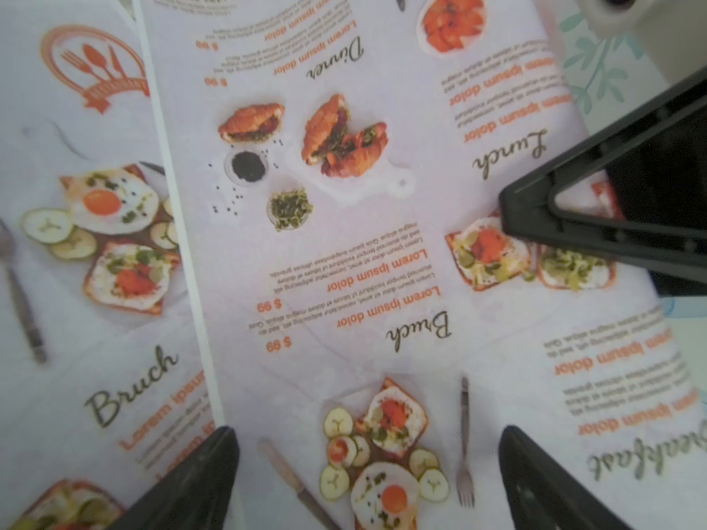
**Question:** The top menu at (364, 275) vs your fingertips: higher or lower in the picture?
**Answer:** higher

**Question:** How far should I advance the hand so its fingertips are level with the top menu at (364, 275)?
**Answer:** 43 mm

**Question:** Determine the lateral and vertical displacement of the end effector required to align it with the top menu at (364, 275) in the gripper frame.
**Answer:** left: 2 mm, up: 32 mm

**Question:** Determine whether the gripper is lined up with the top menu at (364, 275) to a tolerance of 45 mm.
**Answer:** yes

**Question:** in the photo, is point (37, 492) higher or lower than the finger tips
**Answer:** lower

